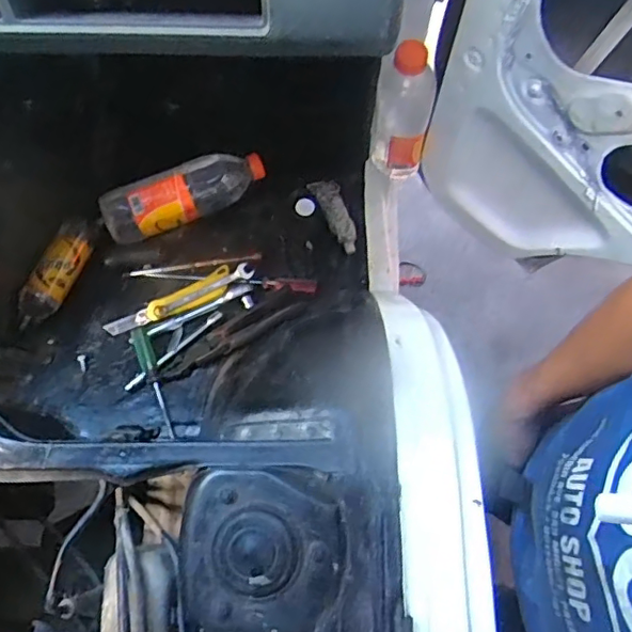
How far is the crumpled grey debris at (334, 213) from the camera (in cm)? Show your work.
Opposite edges: (314, 182), (354, 252)
Real size across the line of sight: about 12.6 cm
Apparent size = sqrt((354 - 314)^2 + (252 - 182)^2) = 81 px
Focal length: about 600 px
Depth = focal length * real size / apparent size = 600 * 12.6 / 81 = 93.3 cm
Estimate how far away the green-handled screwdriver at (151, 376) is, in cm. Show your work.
Opposite edges: (136, 328), (174, 439)
Real size across the line of sight: about 16.3 cm
Apparent size = sqrt((174 - 136)^2 + (439 - 328)^2) = 117 px
Depth = focal length * real size / apparent size = 600 * 16.3 / 117 = 83.6 cm
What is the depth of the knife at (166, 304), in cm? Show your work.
Opposite edges: (110, 334), (229, 273)
Real size across the line of sight: about 19.8 cm
Apparent size = sqrt((229 - 110)^2 + (334 - 273)^2) = 134 px
Depth = focal length * real size / apparent size = 600 * 19.8 / 134 = 88.7 cm
